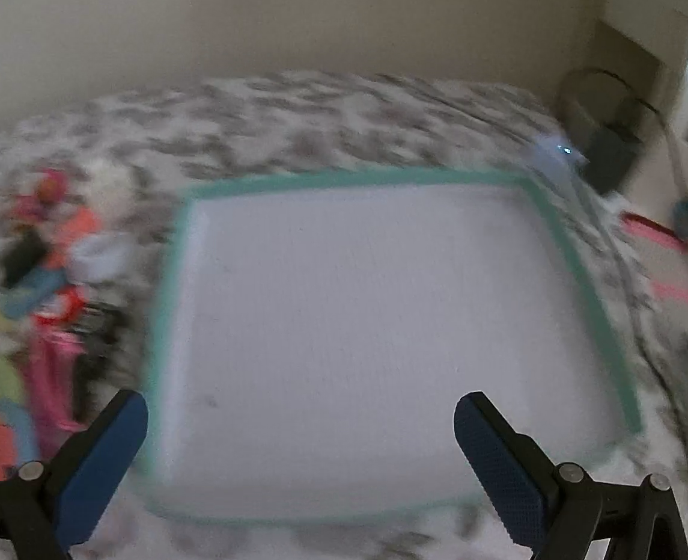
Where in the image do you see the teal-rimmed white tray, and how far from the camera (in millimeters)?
[585, 281], 235 millimeters

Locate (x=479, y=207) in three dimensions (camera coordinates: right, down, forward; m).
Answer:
(0.119, -0.062, 0.301)

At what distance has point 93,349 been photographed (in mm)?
194

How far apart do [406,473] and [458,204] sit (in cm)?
21.6

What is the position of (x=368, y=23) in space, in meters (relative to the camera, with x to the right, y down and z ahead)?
(0.048, -0.373, 0.445)

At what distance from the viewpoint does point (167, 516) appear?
15.6cm

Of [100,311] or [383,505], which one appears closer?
[383,505]

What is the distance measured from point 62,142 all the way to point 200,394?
0.442 metres

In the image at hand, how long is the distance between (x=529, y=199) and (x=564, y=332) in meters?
0.125

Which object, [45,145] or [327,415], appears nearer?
[327,415]

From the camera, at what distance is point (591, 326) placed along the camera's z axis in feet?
0.744

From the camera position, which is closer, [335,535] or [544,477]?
[544,477]

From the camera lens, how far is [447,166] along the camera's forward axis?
1.106 ft

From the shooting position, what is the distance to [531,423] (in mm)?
195

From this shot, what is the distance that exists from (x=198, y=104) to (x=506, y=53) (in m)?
0.472

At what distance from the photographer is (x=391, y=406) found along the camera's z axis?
0.662 feet

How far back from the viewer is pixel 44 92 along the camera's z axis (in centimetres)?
45.1

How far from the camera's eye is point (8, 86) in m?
0.416
